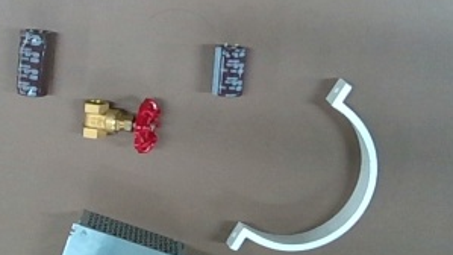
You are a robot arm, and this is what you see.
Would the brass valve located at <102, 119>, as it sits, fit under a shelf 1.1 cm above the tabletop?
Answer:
no
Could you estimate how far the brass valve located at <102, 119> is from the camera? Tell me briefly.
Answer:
I'd say 56.2 cm.
